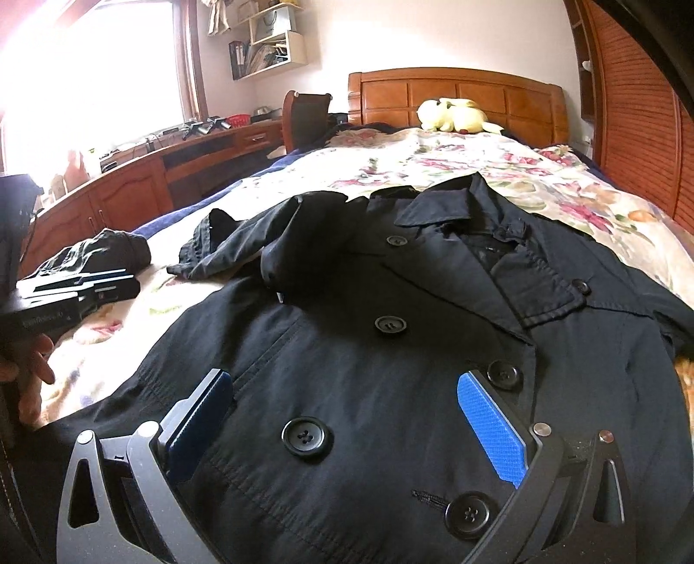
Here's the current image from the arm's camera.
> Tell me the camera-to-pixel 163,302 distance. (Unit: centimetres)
24.0 cm.
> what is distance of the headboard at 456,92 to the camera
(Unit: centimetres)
114.6 cm.
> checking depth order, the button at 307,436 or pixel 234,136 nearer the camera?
The button at 307,436.
